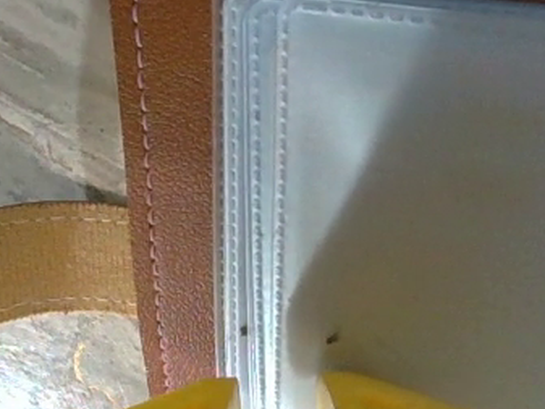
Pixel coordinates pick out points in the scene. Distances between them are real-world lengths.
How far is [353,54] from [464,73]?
0.042 feet

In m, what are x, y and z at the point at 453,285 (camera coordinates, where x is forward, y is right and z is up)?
(0.082, 0.023, -0.010)

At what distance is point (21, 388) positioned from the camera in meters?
0.13

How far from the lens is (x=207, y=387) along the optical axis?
0.09 meters

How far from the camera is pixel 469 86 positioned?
0.07 meters

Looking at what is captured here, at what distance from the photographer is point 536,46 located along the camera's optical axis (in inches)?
2.60

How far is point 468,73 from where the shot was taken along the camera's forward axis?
0.07 m

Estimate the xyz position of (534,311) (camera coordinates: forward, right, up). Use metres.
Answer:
(0.080, 0.033, -0.013)

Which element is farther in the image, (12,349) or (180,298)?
(12,349)

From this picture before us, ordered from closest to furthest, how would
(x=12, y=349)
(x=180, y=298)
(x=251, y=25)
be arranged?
(x=251, y=25), (x=180, y=298), (x=12, y=349)

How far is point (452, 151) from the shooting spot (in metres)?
0.07

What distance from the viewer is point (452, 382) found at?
0.291 feet

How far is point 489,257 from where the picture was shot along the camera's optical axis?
0.08 meters

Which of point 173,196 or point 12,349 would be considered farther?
point 12,349

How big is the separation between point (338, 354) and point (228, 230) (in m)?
0.02

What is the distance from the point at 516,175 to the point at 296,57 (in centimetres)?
2.9

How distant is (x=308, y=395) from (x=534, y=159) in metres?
0.05

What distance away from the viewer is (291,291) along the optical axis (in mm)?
91

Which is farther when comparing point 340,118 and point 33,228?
point 33,228

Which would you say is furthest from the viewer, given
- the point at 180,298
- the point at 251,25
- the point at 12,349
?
the point at 12,349

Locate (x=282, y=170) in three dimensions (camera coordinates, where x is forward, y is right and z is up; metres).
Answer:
(0.083, 0.001, 0.005)

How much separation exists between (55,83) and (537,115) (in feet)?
0.22

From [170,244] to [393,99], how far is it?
42mm
